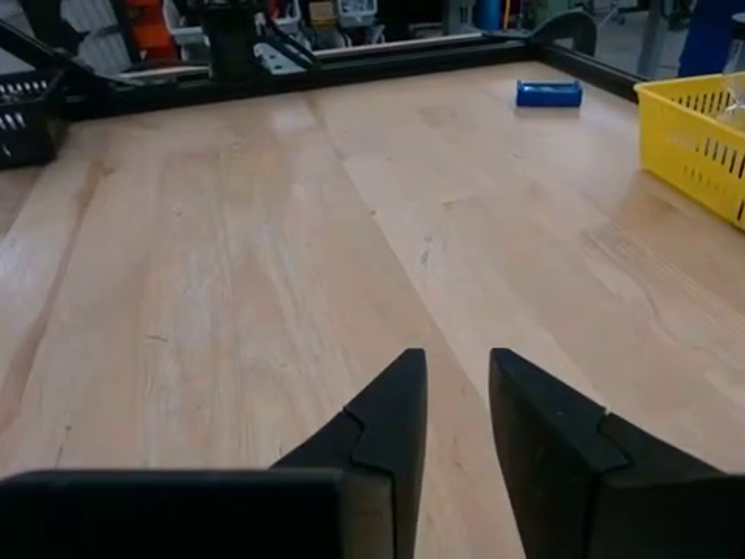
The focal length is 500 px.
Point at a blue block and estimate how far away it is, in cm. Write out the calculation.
Pixel: (537, 93)
Edge pixels: (516, 93), (582, 93)
Size in pixels = 582 - 516 = 66 px
True size: about 6.3 cm
Distance = focal length * true size / size in pixels = 500 * 6.3 / 66 = 47.7 cm
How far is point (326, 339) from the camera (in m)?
0.242
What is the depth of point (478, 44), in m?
0.640
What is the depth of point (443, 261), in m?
0.290
